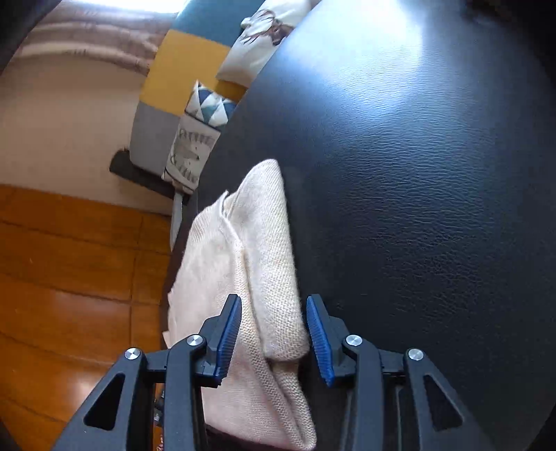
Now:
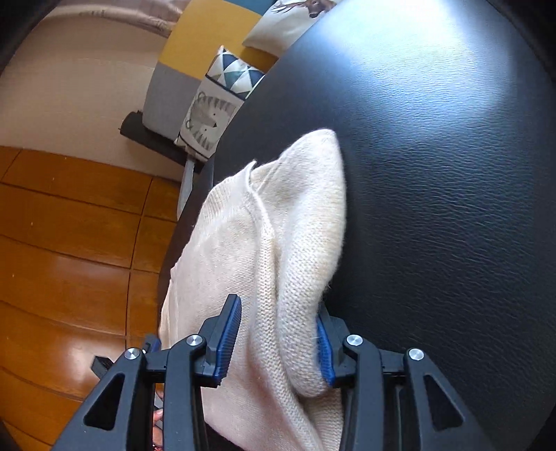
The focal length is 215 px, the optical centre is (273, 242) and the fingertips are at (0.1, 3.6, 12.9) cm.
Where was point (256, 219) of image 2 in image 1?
[227, 238]
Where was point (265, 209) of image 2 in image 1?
[233, 229]
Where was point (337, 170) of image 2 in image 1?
[278, 190]
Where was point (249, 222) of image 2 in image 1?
[222, 241]
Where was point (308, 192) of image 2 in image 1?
[258, 210]
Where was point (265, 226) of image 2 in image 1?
[235, 241]
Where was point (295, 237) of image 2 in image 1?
[256, 247]
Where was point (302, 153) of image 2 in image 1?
[252, 182]
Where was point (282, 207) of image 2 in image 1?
[244, 225]
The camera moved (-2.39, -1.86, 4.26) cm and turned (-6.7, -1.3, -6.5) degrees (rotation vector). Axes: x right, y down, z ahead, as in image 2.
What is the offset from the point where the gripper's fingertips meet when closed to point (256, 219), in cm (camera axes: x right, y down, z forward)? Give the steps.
Same point in image 1: (227, 238)
Lens distortion: small
With the camera's turn undone = (227, 238) rotated by (6.7, 1.3, 6.5) degrees = (234, 208)
Shift in x = 234 - 256 = -22 px
Pixels from centre = 234 - 273 = -39 px
Depth = (focal length · move right - pixels from centre · move ahead) / shift = (215 · (-2.39) - (-39) · 4.26) / (-22) = (-513.85 - (-166.14)) / (-22) = -347.71 / (-22) = 15.8 cm
Right of the camera = (x - centre x) · depth / focal length = (256 - 273) · 15.8 / 215 = -1.2 cm
Down from the camera = (y - centre y) · depth / focal length = (219 - 242) · 15.8 / 215 = -1.7 cm
From the fingertips = (right, down, depth) - fingertips = (-1.2, -1.7, 15.8) - (0.1, 3.6, 12.9) = (-1.3, -5.3, 2.9) cm
Between the fingers? no
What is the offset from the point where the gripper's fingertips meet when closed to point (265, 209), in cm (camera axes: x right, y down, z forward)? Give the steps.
Same point in image 1: (233, 229)
Lens distortion: small
With the camera's turn undone = (233, 229) rotated by (6.7, 1.3, 6.5) degrees = (241, 199)
Shift in x = 241 - 265 = -24 px
Pixels from centre = 241 - 273 = -32 px
Depth = (focal length · move right - pixels from centre · move ahead) / shift = (215 · (-2.39) - (-32) · 4.26) / (-24) = (-513.85 - (-136.32)) / (-24) = -377.53 / (-24) = 15.7 cm
Right of the camera = (x - centre x) · depth / focal length = (265 - 273) · 15.7 / 215 = -0.6 cm
Down from the camera = (y - centre y) · depth / focal length = (209 - 242) · 15.7 / 215 = -2.4 cm
From the fingertips = (right, down, depth) - fingertips = (-0.6, -2.4, 15.7) - (0.1, 3.6, 12.9) = (-0.7, -6.0, 2.8) cm
Between the fingers? no
